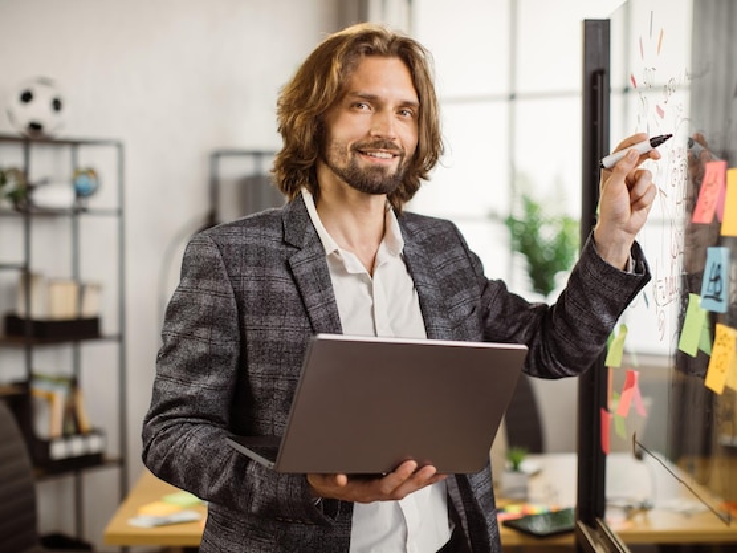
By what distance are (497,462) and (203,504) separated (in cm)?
90

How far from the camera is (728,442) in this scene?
4.28 ft

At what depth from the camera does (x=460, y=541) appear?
1765 millimetres

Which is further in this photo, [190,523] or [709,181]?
[190,523]

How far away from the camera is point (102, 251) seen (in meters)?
4.81

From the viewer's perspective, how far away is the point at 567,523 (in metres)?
2.54

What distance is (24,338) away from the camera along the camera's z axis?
167 inches

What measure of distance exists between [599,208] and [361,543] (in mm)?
703

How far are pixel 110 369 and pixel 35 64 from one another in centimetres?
150

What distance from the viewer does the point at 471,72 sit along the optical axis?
5.49 meters

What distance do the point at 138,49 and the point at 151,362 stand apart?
1590 mm

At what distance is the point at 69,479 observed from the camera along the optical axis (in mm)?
4703

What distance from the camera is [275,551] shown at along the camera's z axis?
5.35ft

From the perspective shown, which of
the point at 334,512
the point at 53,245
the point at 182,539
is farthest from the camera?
the point at 53,245

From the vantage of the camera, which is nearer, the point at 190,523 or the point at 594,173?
the point at 594,173

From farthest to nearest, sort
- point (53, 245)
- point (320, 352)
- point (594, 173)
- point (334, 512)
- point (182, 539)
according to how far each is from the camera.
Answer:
point (53, 245)
point (182, 539)
point (594, 173)
point (334, 512)
point (320, 352)

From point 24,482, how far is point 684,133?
7.46 ft

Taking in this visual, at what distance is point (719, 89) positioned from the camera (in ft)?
4.22

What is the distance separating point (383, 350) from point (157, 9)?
13.7 ft

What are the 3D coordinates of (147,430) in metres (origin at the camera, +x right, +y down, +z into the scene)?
(-0.36, 0.25, 1.62)

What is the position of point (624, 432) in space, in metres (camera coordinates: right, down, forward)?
(0.48, 0.29, 1.84)

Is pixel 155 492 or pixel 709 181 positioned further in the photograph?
pixel 155 492

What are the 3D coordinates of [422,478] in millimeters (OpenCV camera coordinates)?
(76, 285, 1385)
